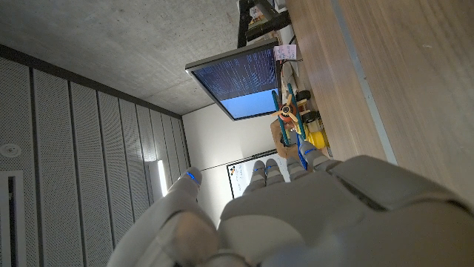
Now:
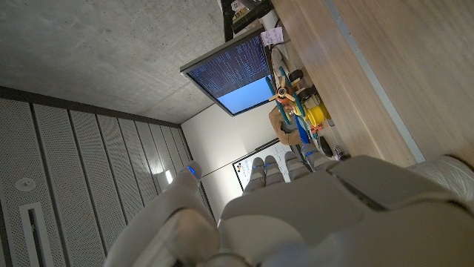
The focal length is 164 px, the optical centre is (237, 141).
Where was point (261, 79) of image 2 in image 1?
[268, 91]
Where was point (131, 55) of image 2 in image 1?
[141, 39]
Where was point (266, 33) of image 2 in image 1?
[279, 47]
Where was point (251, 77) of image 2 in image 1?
[257, 87]
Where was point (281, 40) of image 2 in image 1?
[294, 57]
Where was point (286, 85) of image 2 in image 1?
[292, 104]
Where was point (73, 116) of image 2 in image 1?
[73, 89]
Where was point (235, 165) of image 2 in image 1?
[229, 167]
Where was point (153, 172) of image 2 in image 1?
[146, 159]
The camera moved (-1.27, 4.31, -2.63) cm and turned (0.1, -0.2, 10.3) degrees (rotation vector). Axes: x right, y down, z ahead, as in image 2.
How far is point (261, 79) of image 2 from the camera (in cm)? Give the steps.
In image 1: (268, 91)
Lens distortion: small, but non-square pixels can throw off triangulation
Depth by eye: about 90.1 cm
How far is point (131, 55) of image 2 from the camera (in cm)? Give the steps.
In image 1: (141, 39)
Lens distortion: small, but non-square pixels can throw off triangulation
Depth by eye: about 118.7 cm
